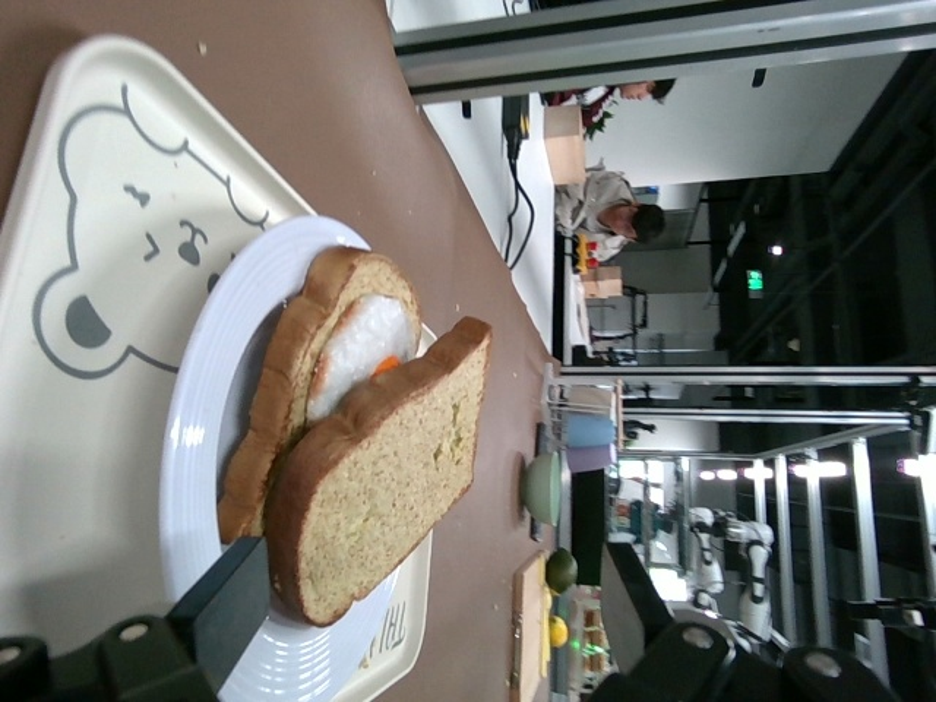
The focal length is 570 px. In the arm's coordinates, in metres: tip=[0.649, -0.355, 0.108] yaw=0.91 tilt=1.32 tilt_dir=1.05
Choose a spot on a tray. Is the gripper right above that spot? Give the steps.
Tray: pixel (88, 220)
Spot straight below the gripper: (126, 549)
Error right in the picture ≈ -0.017 m
Error up in the picture ≈ 0.110 m
Picture right, in the arm's axes = (cos(yaw), sin(yaw)) = (cos(0.91), sin(0.91)) = (0.614, 0.790)
Picture up, in the arm's axes = (-sin(yaw), cos(yaw)) = (-0.790, 0.614)
Move = error right × picture right + error up × picture up = -0.017 × (0.614, 0.790) + 0.110 × (-0.790, 0.614) = (-0.097, 0.054) m
Target = tip + move = (0.649, -0.355) + (-0.097, 0.054) = (0.552, -0.301) m
Distance to move = √((-0.097)² + 0.054²) = 0.111 m
Lined up (within 0.02 m)? 0.111 ≥ 0.02, so no
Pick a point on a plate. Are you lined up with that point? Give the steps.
Plate: pixel (198, 440)
Spot straight below the gripper: (126, 549)
Error right in the picture ≈ 0.000 m
Error up in the picture ≈ 0.038 m
Picture right, in the arm's axes = (cos(yaw), sin(yaw)) = (cos(0.91), sin(0.91)) = (0.614, 0.790)
Picture up, in the arm's axes = (-sin(yaw), cos(yaw)) = (-0.790, 0.614)
Move = error right × picture right + error up × picture up = 0.000 × (0.614, 0.790) + 0.038 × (-0.790, 0.614) = (-0.030, 0.023) m
Target = tip + move = (0.649, -0.355) + (-0.030, 0.023) = (0.619, -0.332) m
Distance to move = √((-0.030)² + 0.023²) = 0.038 m
Lined up (within 0.02 m)? 0.038 ≥ 0.02, so no
